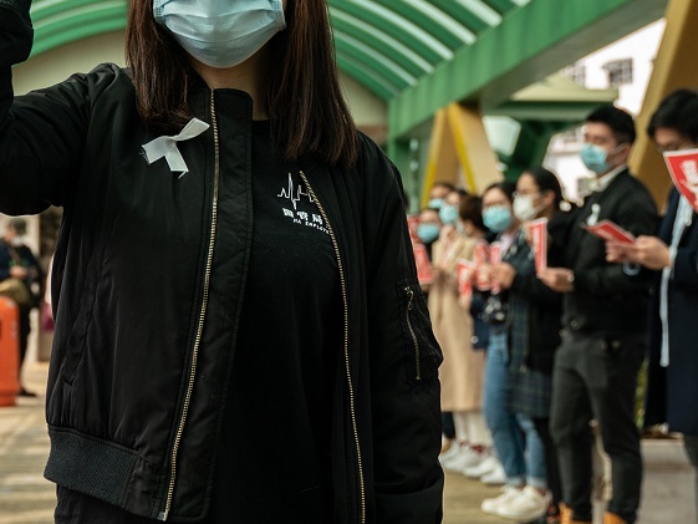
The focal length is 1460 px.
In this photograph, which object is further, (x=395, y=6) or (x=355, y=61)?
(x=355, y=61)

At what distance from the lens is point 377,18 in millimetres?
18990

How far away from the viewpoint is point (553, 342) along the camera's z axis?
9099 mm

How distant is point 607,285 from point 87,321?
5665mm

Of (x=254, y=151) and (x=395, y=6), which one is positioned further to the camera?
(x=395, y=6)

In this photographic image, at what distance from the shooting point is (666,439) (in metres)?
8.77

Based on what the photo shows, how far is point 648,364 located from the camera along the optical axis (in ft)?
22.2

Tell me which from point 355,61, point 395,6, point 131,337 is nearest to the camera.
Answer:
point 131,337

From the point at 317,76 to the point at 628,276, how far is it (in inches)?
205

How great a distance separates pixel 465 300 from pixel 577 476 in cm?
316

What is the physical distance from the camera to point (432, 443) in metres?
2.38

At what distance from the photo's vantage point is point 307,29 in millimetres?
2457

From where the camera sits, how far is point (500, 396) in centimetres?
1061

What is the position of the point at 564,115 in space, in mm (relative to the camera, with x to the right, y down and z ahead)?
(2895, -1999, 20126)

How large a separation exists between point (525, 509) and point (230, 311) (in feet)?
26.5

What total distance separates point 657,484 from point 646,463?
15 centimetres

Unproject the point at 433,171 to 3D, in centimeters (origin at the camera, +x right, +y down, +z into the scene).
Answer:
(107, -117, 1896)

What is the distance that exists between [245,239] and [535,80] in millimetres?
13812

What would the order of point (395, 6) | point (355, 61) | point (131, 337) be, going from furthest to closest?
point (355, 61), point (395, 6), point (131, 337)

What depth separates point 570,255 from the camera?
834 cm

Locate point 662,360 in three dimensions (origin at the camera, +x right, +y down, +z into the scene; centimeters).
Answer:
(137, 42, 663)

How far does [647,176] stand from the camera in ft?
36.7
